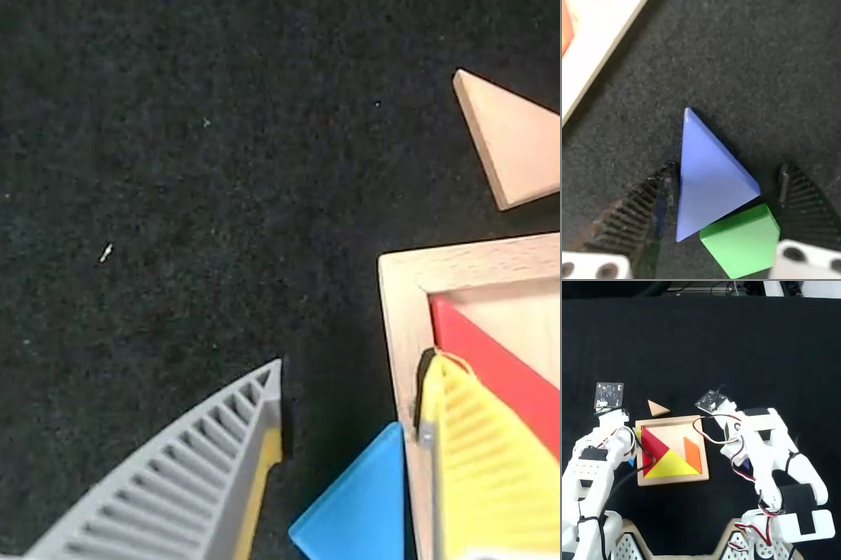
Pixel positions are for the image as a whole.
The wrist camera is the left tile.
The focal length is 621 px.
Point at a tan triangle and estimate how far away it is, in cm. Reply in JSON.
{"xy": [539, 141], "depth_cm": 14.8}
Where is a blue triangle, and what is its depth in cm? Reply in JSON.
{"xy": [355, 526], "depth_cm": 13.3}
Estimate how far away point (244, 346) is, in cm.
14.7
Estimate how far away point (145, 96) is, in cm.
15.6
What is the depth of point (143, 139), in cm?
15.5
